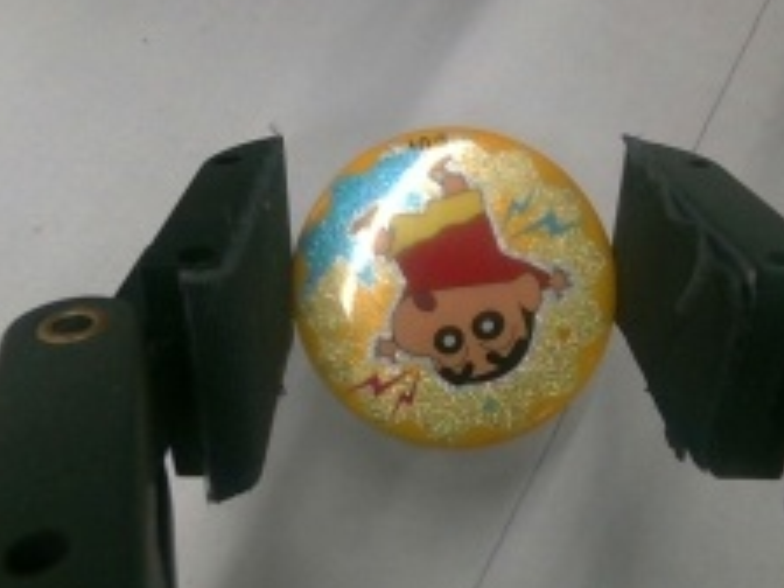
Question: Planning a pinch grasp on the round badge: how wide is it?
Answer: 4.0 centimeters

